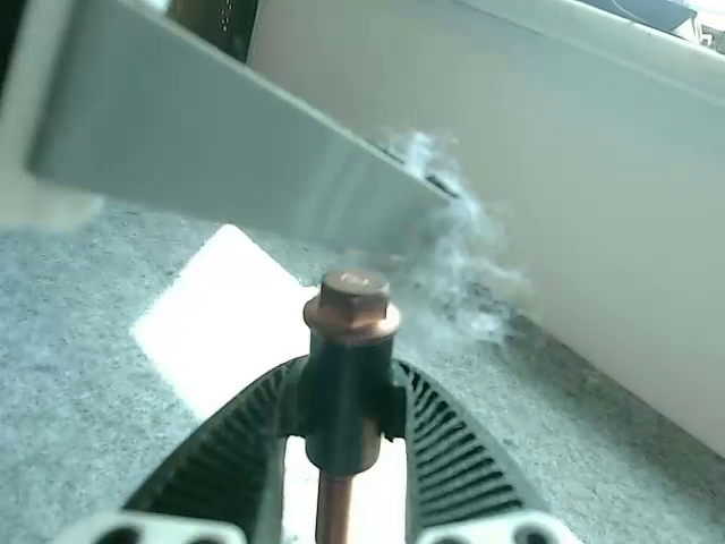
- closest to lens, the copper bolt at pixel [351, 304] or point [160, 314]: the copper bolt at pixel [351, 304]
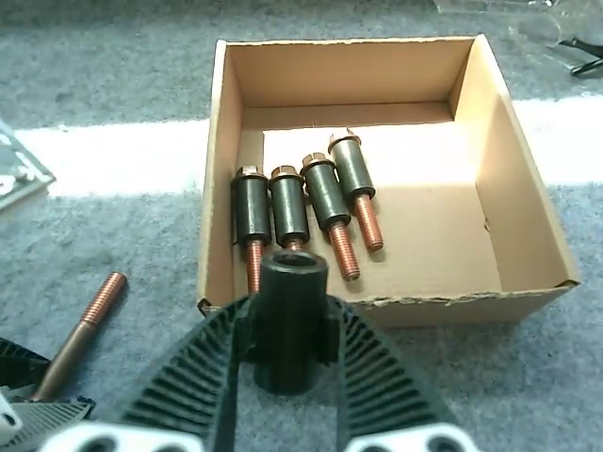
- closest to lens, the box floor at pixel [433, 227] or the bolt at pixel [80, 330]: the bolt
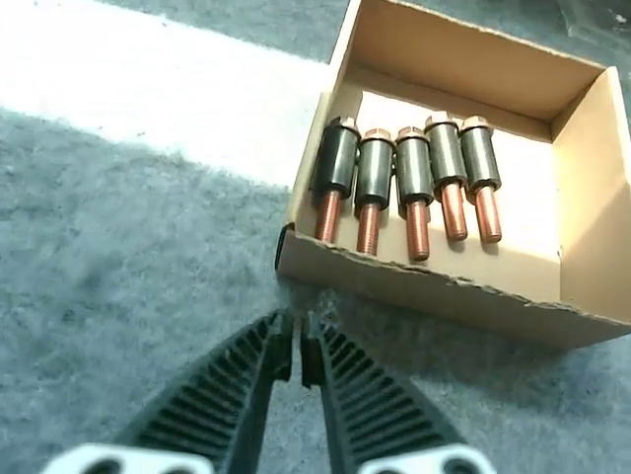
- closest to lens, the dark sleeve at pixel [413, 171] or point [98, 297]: point [98, 297]
